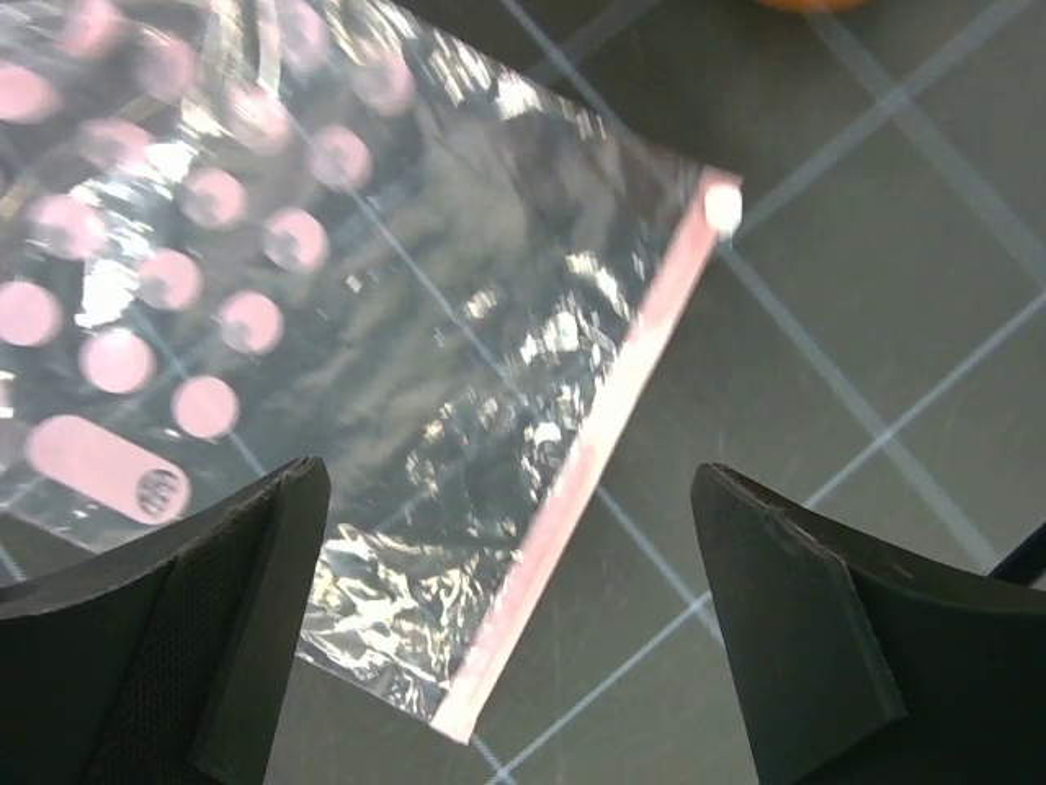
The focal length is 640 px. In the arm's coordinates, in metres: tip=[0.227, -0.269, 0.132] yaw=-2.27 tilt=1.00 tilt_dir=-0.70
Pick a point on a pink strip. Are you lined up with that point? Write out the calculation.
Pink strip: pixel (558, 519)
Where the gripper would land if it went straight down: (515, 473)
Error right in the picture ≈ 0.018 m
Error up in the picture ≈ -0.019 m
Picture right, in the arm's axes = (cos(yaw), sin(yaw)) = (cos(-2.27), sin(-2.27)) = (-0.644, -0.765)
Picture up, in the arm's axes = (-sin(yaw), cos(yaw)) = (0.765, -0.644)
Move = error right × picture right + error up × picture up = 0.018 × (-0.644, -0.765) + (-0.019) × (0.765, -0.644) = (-0.026, -0.002) m
Target = tip + move = (0.227, -0.269) + (-0.026, -0.002) = (0.201, -0.271) m
Length of the move = √((-0.026)² + (-0.002)²) = 0.026 m
Lined up (within 0.02 m)? 0.026 ≥ 0.02, so no
